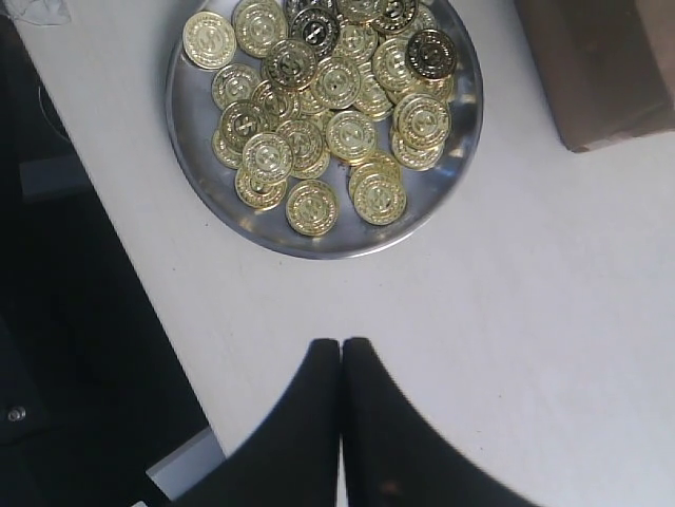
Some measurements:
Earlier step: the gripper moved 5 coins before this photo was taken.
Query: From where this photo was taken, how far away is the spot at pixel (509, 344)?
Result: Its depth is about 13.7 inches.
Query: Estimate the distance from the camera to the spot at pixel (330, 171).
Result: That's 13.5 inches.
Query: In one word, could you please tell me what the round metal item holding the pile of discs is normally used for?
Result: Serving
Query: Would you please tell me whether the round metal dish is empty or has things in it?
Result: The dish has many coins in it.
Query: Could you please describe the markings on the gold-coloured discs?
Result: They have a raised symbol in the centre with a ring of raised markings around it.
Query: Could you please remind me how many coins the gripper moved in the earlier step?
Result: 5 coins
